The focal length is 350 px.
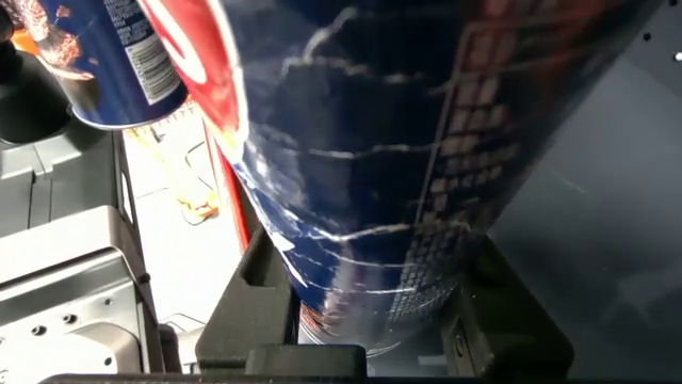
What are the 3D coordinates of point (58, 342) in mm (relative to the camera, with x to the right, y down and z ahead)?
(-236, 128, 292)

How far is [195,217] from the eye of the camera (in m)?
1.301

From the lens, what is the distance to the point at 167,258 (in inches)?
49.19

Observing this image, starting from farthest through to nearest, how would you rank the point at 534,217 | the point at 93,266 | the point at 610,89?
1. the point at 93,266
2. the point at 610,89
3. the point at 534,217

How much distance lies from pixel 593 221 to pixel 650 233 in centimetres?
2.9

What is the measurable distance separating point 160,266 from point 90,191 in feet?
3.256

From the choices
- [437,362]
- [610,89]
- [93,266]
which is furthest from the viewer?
[93,266]

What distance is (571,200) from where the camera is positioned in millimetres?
204

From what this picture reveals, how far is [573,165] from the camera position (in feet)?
0.711

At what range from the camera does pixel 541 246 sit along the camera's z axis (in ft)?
0.627

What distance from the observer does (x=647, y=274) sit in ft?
0.588

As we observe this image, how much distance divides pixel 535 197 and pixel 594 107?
9.3cm

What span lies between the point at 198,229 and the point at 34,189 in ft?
3.144

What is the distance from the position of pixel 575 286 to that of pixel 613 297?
0.017 metres

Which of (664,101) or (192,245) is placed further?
(192,245)

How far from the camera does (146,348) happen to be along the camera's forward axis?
0.304 m

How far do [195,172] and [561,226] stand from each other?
54.78 inches

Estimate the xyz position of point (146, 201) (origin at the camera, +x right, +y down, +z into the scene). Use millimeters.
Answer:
(-761, 42, 1376)

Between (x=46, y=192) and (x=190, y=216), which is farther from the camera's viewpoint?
(x=190, y=216)

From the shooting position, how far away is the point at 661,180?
207 mm

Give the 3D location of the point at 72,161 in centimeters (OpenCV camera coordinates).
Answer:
(-28.9, -3.1, 37.7)

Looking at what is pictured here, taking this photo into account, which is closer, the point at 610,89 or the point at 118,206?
the point at 610,89

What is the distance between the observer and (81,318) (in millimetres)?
317
